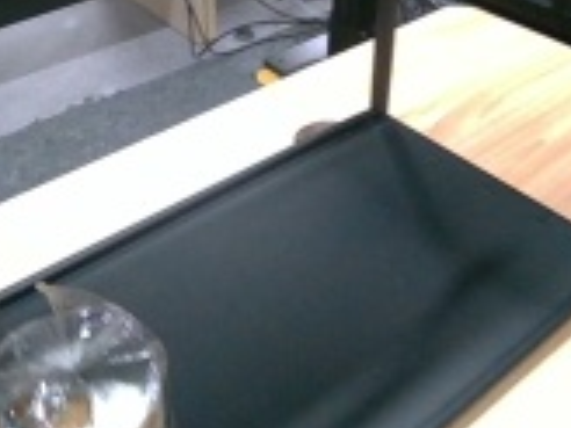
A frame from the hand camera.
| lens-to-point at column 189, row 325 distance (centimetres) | 39.0 |
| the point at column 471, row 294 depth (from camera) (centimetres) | 41.3 |
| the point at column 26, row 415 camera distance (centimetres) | 22.8 |
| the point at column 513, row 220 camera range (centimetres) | 46.3 |
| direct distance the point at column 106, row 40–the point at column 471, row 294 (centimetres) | 183.6 |
